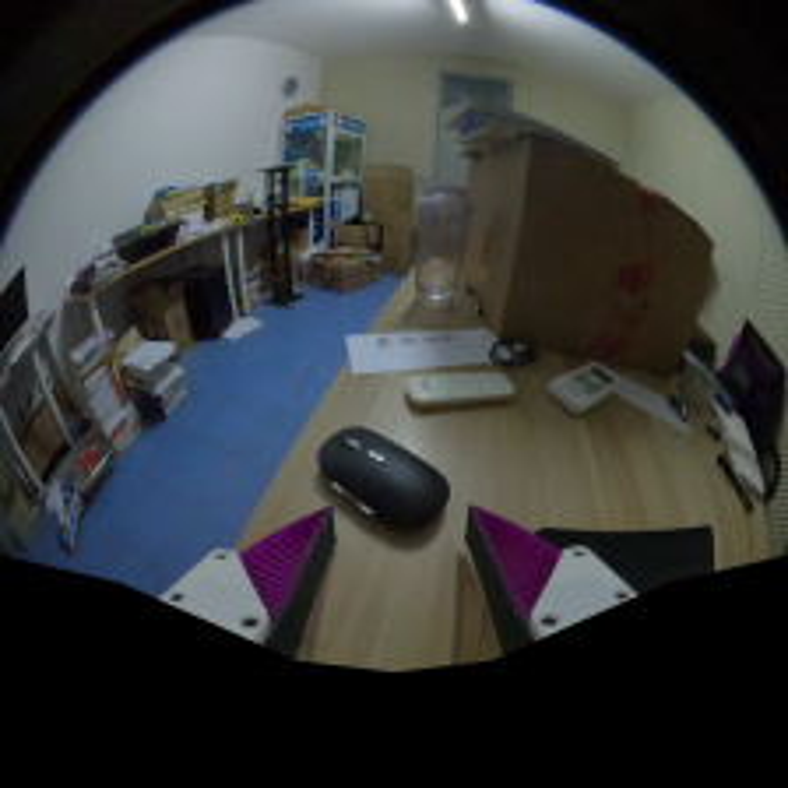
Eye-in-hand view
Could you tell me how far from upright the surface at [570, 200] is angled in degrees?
1
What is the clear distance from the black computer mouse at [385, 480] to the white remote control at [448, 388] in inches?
3
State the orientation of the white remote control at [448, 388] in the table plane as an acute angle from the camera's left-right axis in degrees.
10
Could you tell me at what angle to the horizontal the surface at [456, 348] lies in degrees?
0
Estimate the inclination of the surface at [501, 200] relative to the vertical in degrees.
1
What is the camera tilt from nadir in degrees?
51
